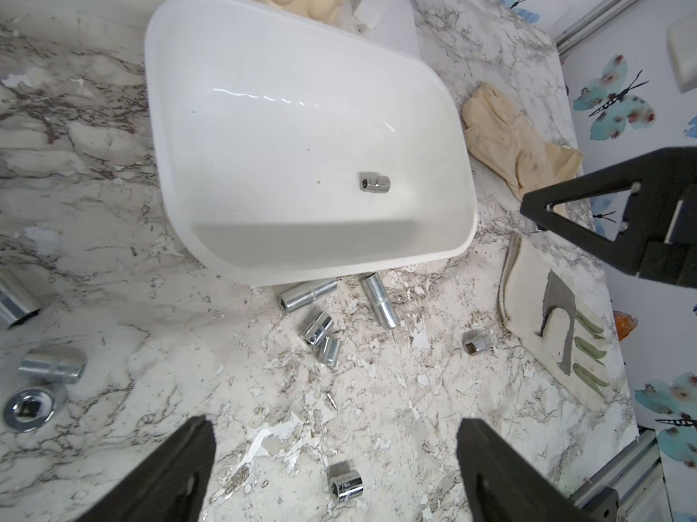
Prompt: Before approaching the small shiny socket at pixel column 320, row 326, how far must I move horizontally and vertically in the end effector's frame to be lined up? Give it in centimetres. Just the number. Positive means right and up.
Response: [-1.1, -5.5]

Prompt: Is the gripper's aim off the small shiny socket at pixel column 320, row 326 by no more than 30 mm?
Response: No

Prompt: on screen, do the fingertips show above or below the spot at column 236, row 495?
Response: Above

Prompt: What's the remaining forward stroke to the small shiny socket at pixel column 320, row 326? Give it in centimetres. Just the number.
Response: 12.1

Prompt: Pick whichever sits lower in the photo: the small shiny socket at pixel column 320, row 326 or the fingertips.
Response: The fingertips

